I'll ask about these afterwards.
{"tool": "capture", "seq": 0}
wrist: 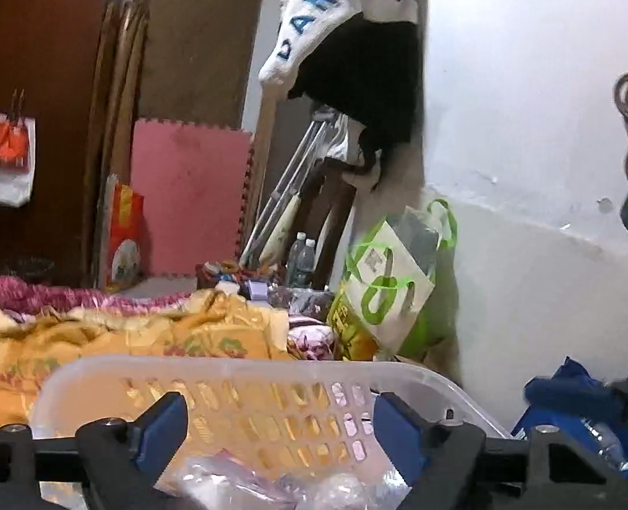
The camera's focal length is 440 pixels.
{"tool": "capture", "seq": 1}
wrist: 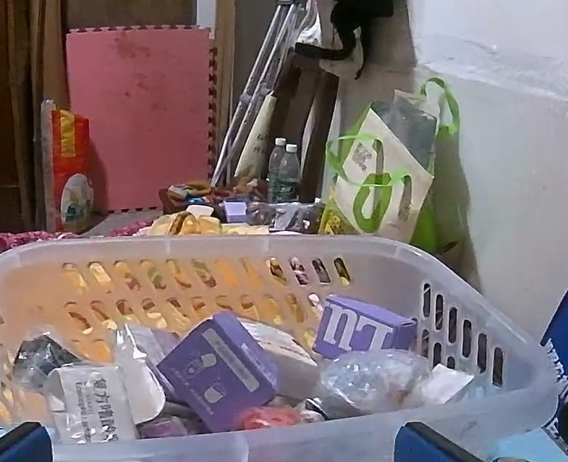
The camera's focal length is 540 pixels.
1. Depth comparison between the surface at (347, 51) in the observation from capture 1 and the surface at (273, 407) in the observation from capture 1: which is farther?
Out of the surface at (347, 51) in the observation from capture 1 and the surface at (273, 407) in the observation from capture 1, the one further from the camera is the surface at (347, 51) in the observation from capture 1.
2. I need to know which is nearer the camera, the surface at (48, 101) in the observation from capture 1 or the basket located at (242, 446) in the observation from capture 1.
The nearer to the camera, of the surface at (48, 101) in the observation from capture 1 and the basket located at (242, 446) in the observation from capture 1, is the basket located at (242, 446) in the observation from capture 1.
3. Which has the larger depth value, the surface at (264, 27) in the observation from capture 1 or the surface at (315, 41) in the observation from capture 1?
Of the surface at (264, 27) in the observation from capture 1 and the surface at (315, 41) in the observation from capture 1, the more distant from the viewpoint is the surface at (264, 27) in the observation from capture 1.
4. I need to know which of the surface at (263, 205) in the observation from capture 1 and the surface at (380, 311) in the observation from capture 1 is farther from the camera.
Between the surface at (380, 311) in the observation from capture 1 and the surface at (263, 205) in the observation from capture 1, the one that lies farther from the camera is the surface at (263, 205) in the observation from capture 1.
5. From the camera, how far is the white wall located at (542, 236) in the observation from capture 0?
The distance from the camera to the white wall located at (542, 236) in the observation from capture 0 is 81.1 centimetres.
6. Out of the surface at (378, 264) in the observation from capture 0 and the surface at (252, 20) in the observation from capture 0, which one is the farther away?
Ranking the surface at (378, 264) in the observation from capture 0 and the surface at (252, 20) in the observation from capture 0 by depth, the farther comes out as the surface at (252, 20) in the observation from capture 0.
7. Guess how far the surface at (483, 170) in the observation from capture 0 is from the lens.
The image puts the surface at (483, 170) in the observation from capture 0 at a depth of 99.5 centimetres.
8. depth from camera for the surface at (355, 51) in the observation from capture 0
In camera coordinates, the surface at (355, 51) in the observation from capture 0 has a depth of 112.7 centimetres.
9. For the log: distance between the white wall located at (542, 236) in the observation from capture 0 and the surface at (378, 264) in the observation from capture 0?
The distance of the white wall located at (542, 236) in the observation from capture 0 from the surface at (378, 264) in the observation from capture 0 is about 39.7 centimetres.
